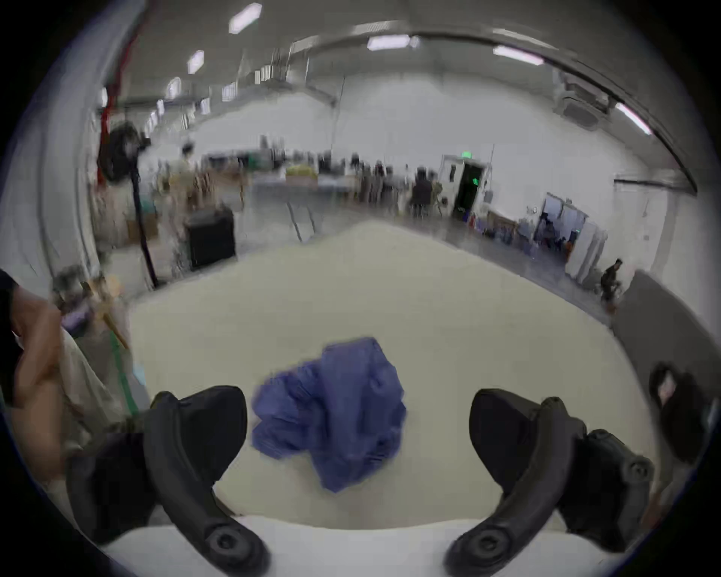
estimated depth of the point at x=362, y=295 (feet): 1.9
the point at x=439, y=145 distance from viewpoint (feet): 18.4
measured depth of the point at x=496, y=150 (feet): 15.8
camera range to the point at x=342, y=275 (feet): 2.2
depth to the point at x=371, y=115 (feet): 19.9
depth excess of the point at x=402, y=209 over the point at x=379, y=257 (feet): 12.2
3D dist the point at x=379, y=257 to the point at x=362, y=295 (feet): 1.0
